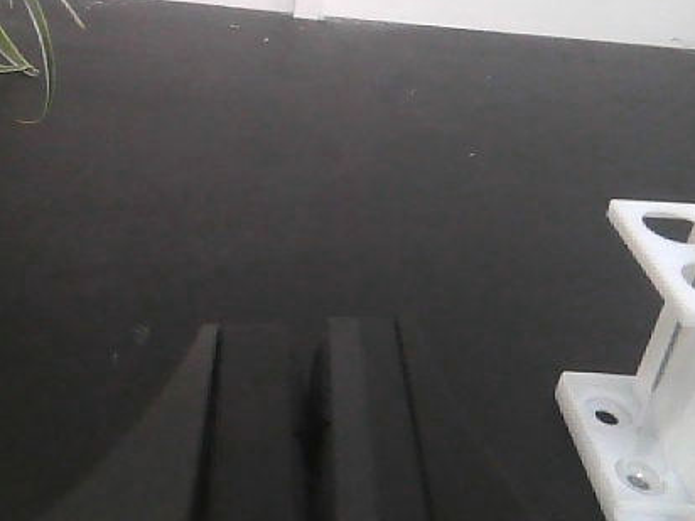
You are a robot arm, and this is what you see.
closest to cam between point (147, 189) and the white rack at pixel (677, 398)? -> white rack at pixel (677, 398)
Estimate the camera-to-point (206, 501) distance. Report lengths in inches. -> 3.3
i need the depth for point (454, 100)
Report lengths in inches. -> 24.9
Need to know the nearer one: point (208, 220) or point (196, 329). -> point (196, 329)
